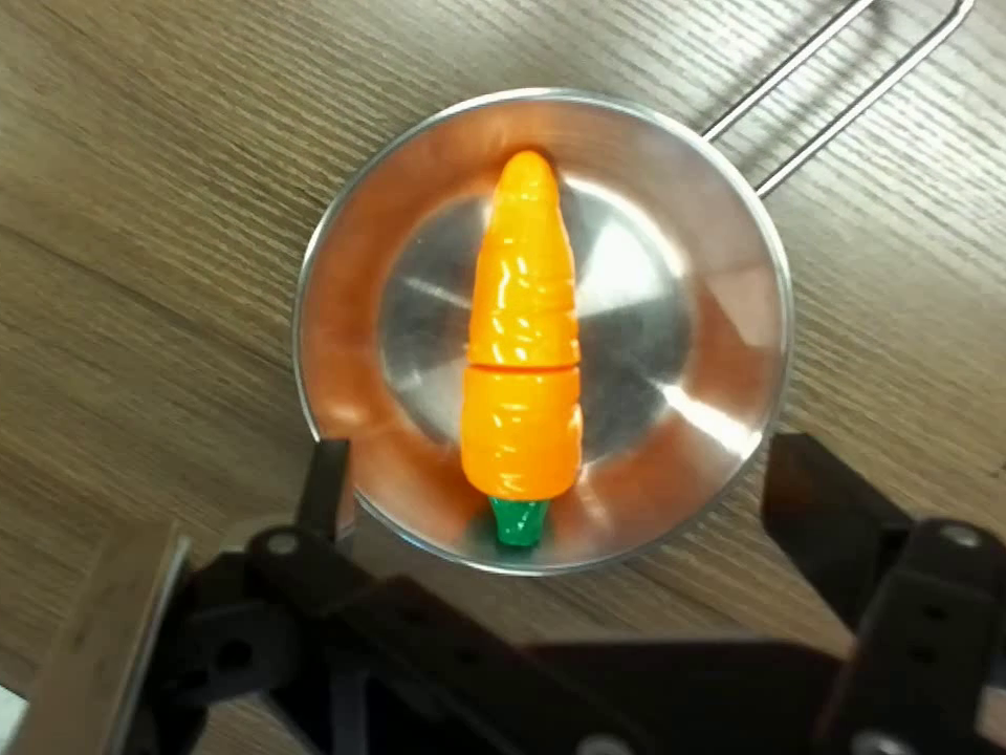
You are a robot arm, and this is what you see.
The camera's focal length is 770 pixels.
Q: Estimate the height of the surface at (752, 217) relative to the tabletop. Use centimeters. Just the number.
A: 2.6
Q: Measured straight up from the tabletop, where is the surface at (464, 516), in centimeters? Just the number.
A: 1.8
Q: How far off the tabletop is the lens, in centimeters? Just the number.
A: 23.5
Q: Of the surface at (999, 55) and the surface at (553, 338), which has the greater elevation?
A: surface at (553, 338)
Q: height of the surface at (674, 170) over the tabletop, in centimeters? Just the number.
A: 1.6
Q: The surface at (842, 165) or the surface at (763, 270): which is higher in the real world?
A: surface at (763, 270)
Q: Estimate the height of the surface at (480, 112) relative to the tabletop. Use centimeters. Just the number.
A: 2.0
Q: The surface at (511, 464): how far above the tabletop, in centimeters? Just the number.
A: 3.8
